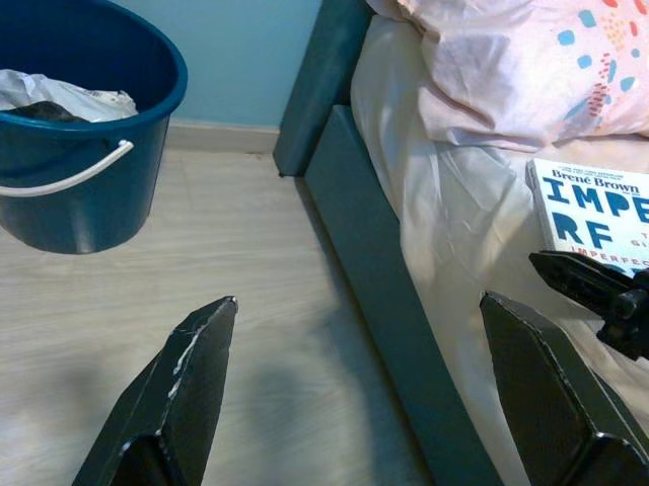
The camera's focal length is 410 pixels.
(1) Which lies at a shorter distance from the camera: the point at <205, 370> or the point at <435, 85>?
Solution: the point at <205, 370>
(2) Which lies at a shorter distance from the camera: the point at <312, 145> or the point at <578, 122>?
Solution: the point at <578, 122>
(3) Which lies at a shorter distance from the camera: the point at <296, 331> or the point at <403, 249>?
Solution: the point at <403, 249>
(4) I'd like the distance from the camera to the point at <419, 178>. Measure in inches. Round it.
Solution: ~22 inches
